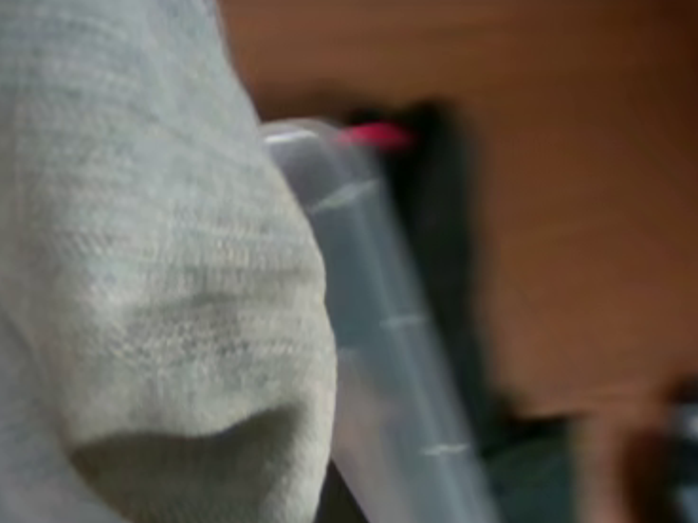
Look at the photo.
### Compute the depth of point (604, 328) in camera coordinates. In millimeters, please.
The camera is 495 millimeters from point (604, 328).

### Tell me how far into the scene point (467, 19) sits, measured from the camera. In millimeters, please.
Looks like 513 millimeters.

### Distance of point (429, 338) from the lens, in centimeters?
Maybe 32.6 centimeters.

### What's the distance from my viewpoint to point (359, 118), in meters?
Estimated at 0.433 meters.

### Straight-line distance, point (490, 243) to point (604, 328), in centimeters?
Best guess: 11.5 centimeters.

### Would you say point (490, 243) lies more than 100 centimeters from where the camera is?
No

